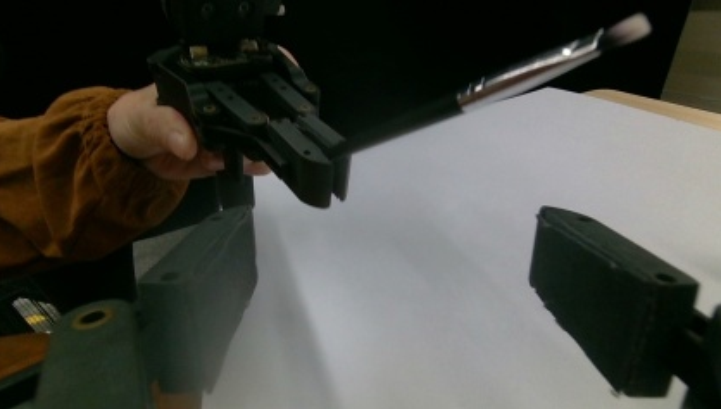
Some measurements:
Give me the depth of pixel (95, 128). 24.7 cm
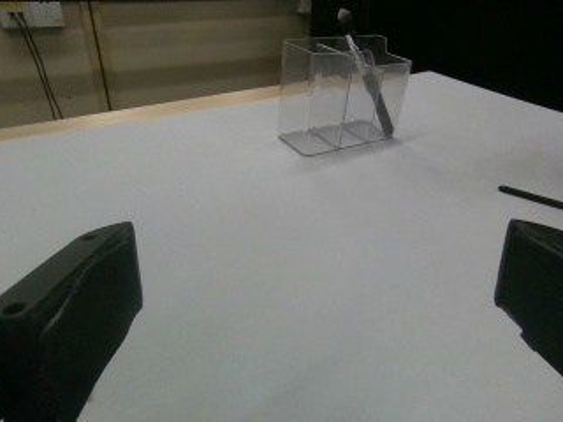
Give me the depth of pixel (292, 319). 21.9 cm
